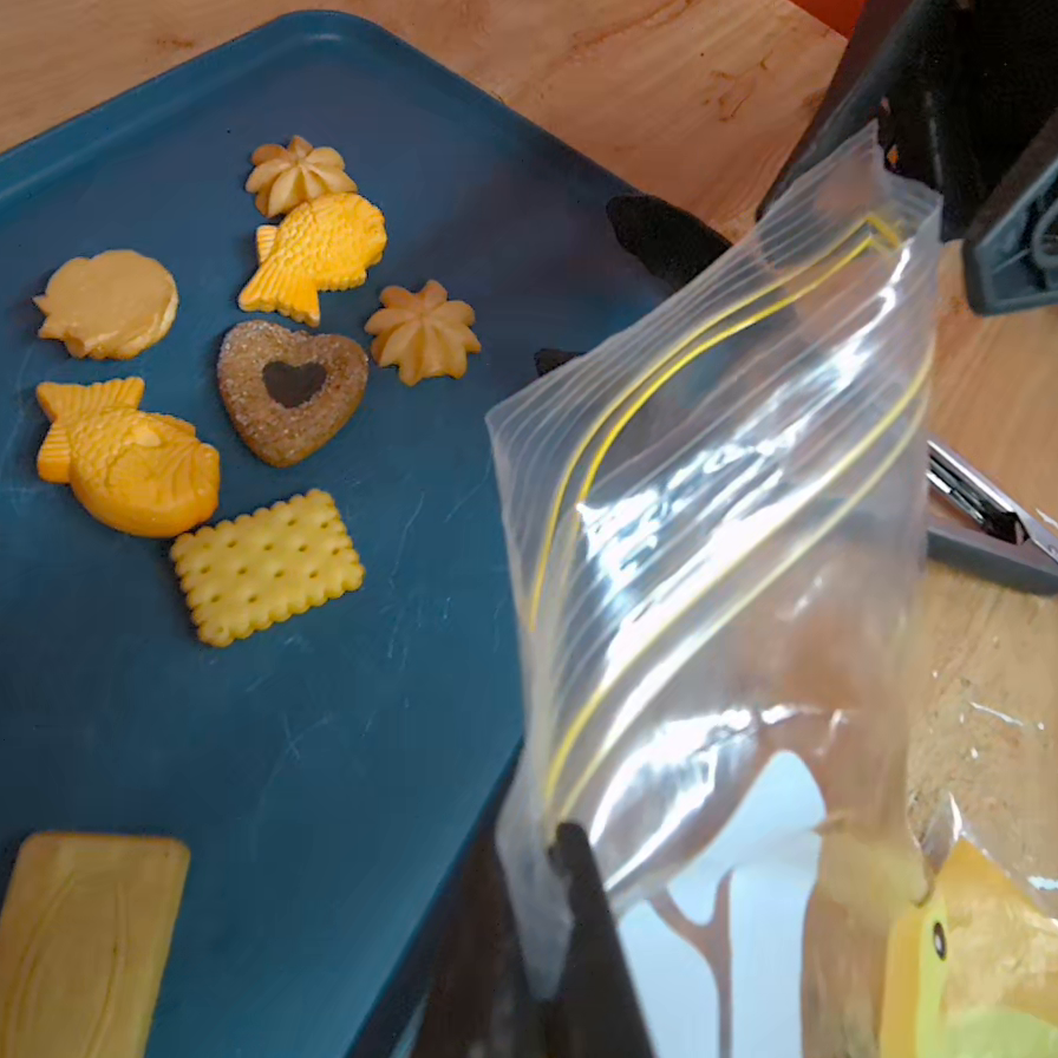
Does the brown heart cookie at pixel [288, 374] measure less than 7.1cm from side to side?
Yes.
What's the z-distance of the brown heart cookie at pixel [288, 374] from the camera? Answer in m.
0.266
